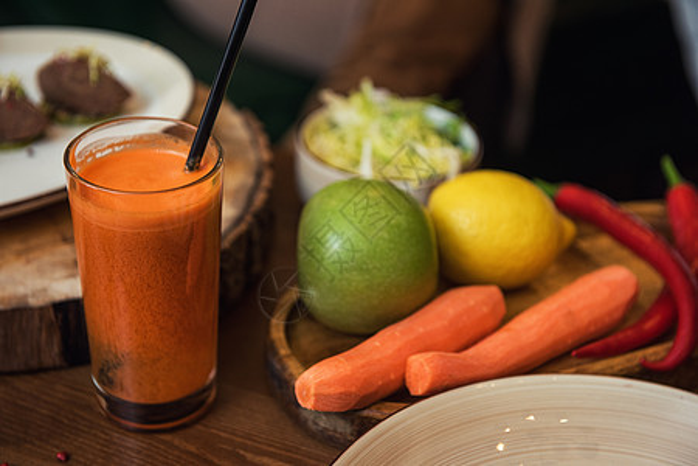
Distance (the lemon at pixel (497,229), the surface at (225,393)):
167 mm.
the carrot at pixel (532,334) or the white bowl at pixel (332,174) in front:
The carrot.
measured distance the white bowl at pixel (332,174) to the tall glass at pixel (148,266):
196 mm.
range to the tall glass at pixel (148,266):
542 mm.
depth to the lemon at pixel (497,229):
636 mm.
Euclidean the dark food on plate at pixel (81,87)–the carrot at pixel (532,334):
330 mm.
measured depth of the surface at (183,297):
559 mm.
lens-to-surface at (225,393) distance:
615 mm.
